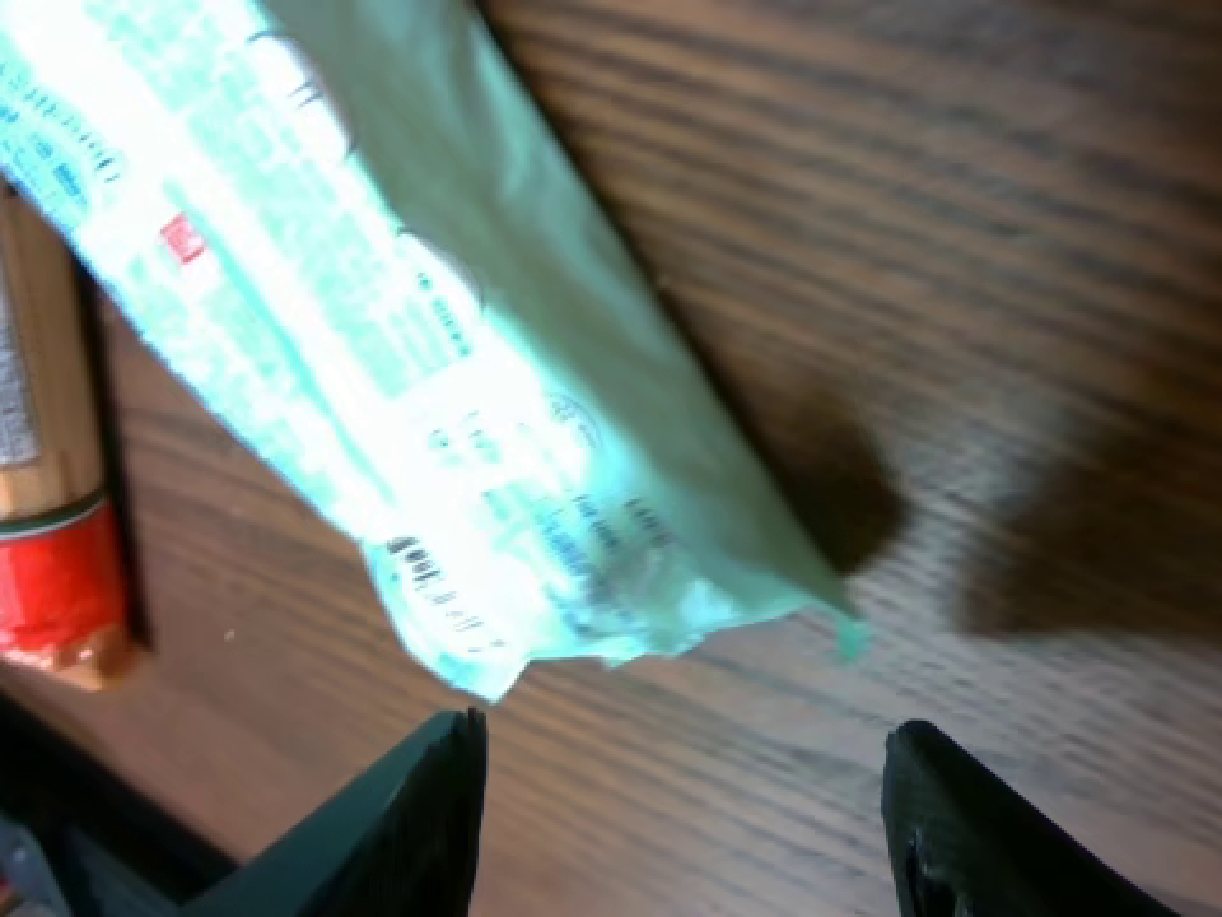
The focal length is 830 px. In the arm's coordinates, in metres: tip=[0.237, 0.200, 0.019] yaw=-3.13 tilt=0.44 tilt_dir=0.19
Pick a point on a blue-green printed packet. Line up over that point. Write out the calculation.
Blue-green printed packet: pixel (327, 215)
Where the gripper would land: (768, 615)
Gap right in the image ≈ -0.043 m
Gap up in the image ≈ 0.057 m
Image right, in the arm's axes = (cos(yaw), sin(yaw)) = (cos(-3.13), sin(-3.13)) = (-1.000, -0.012)
Image up, in the arm's axes = (-sin(yaw), cos(yaw)) = (0.012, -1.000)
Move = gap right × image right + gap up × image up = -0.043 × (-1.000, -0.012) + 0.057 × (0.012, -1.000) = (0.044, -0.056) m
Goal = tip + move = (0.237, 0.200) + (0.044, -0.056) = (0.281, 0.144) m
Distance to move = √(0.044² + (-0.056)²) = 0.071 m
Lined up before the move (within 0.02 m)? 0.071 ≥ 0.02, so no
